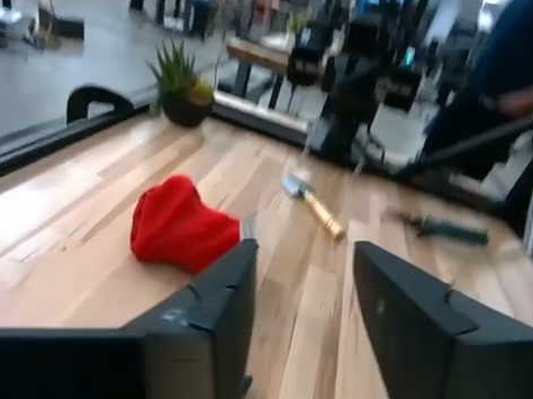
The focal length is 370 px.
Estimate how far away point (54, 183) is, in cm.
44.0
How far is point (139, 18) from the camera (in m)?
4.62
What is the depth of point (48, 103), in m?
2.54
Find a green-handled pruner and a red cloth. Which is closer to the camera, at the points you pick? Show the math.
Green-handled pruner: pixel (432, 226), depth ≈ 59.1 cm
Red cloth: pixel (184, 234), depth ≈ 35.4 cm
Depths: 35.4 < 59.1
Closer to the camera: red cloth
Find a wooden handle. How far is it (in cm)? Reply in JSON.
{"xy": [324, 215], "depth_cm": 52.4}
